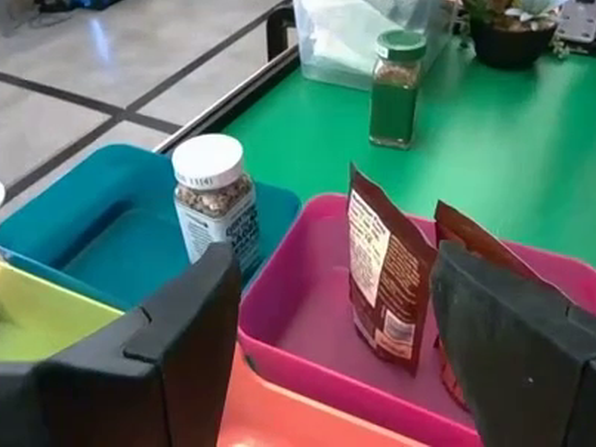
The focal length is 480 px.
If an outpainting tool extended the scene outward past the white-capped jar at (215,194), away from the dark green jar at (401,45), which border would grow, right or left?
Answer: Left
As the camera sees it, on which side, right or left, is the white-capped jar at (215,194) free to be touched without a sideways swipe also catching the dark green jar at (401,45)?
Answer: Left
Suppose a depth-based mist overlay is applied to the picture. Which of the dark green jar at (401,45) or the reddish-brown packet at (392,252) would be hidden more by the mist?
Answer: The dark green jar
